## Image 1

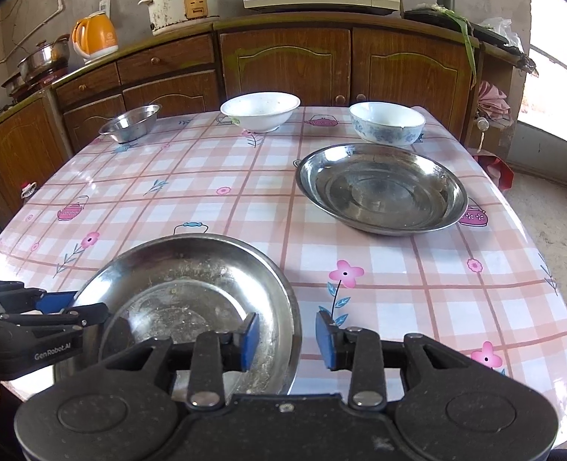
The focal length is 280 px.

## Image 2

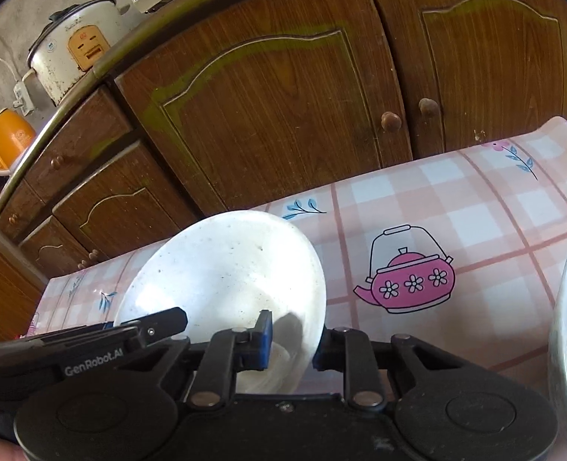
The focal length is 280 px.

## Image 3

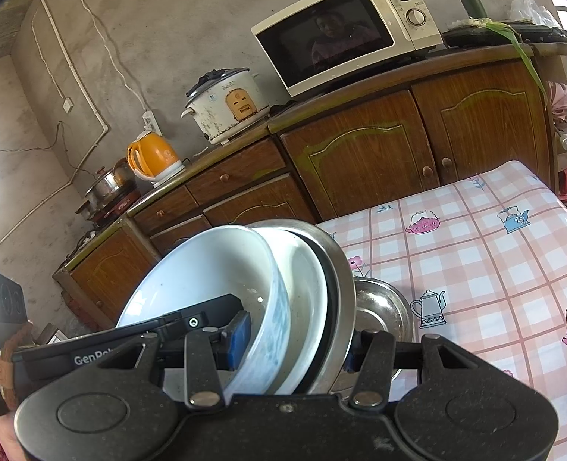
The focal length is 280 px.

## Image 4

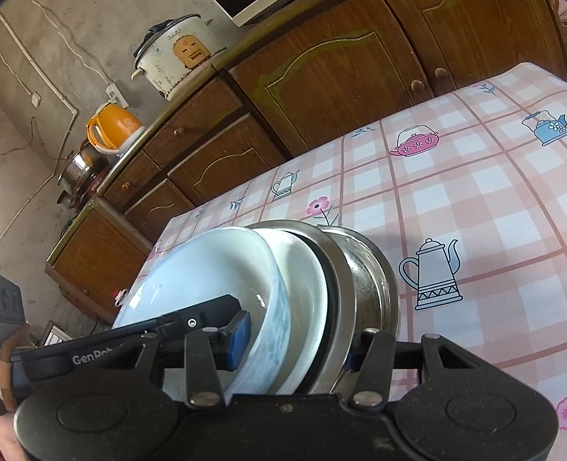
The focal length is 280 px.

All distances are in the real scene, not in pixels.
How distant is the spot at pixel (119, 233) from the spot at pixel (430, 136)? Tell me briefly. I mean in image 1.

It comes to 0.536 m.

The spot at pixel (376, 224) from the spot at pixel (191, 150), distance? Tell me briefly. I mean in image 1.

0.346 m or so.

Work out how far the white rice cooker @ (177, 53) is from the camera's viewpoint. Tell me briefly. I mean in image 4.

I'd say 0.641 m.

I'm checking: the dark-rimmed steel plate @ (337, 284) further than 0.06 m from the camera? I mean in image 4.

Yes.

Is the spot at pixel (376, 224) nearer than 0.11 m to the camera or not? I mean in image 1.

No.

